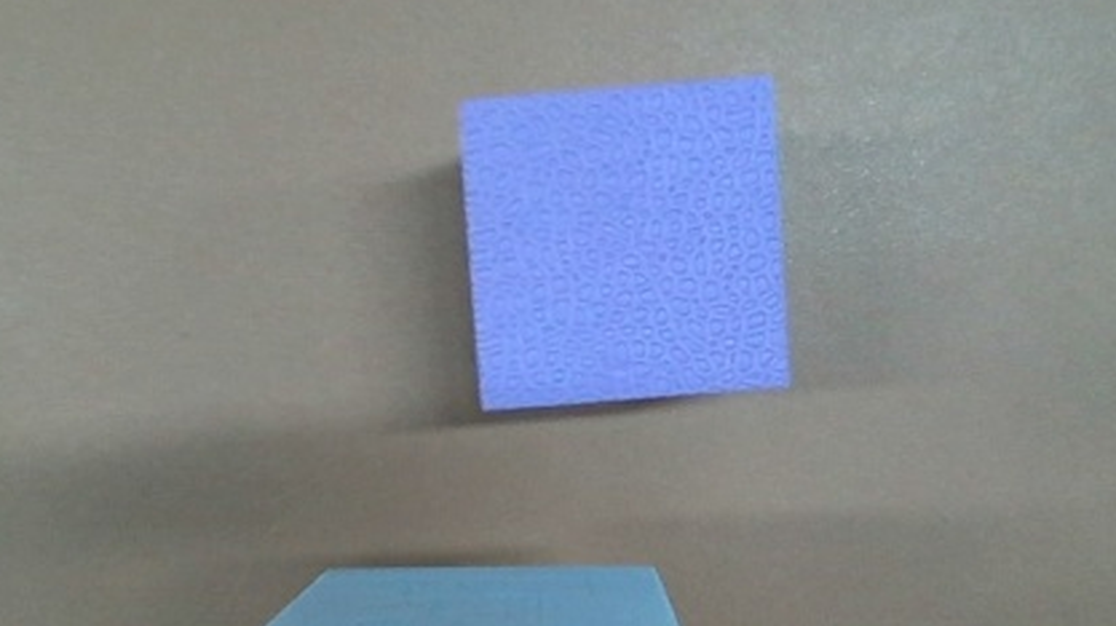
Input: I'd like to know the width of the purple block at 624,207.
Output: 2.2 inches.
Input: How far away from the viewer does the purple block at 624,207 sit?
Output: 7.4 inches.
